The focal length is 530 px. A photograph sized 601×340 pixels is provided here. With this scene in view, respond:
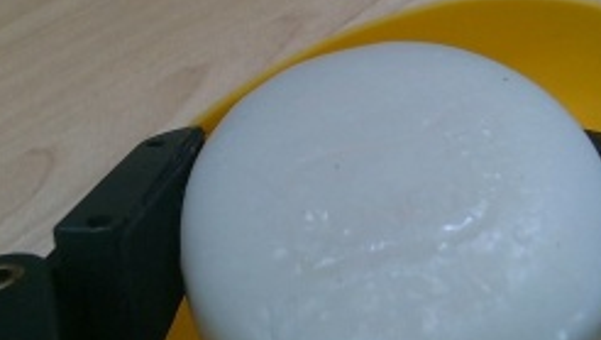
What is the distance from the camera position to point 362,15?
168 millimetres

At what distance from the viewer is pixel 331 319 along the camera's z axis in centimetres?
6.4

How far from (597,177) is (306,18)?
0.116 m

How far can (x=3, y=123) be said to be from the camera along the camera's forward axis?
6.41 inches

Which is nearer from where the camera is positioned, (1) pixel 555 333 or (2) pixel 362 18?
(1) pixel 555 333

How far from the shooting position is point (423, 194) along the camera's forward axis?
69 millimetres

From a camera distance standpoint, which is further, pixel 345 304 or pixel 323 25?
pixel 323 25

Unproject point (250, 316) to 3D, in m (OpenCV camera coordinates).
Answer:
(-0.006, 0.018, 0.067)

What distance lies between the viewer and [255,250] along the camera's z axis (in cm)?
6.9

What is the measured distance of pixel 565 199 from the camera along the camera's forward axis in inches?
2.69

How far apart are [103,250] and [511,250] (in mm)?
50

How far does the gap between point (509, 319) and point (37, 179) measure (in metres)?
0.138

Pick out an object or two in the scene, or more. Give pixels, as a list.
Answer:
- yellow dish (599, 69)

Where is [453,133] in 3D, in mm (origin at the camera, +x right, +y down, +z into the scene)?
(21, -5, 73)

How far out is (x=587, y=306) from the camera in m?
0.064

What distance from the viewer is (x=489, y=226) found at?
67 millimetres

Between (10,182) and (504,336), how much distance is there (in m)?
0.144

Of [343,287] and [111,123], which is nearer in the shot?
[343,287]
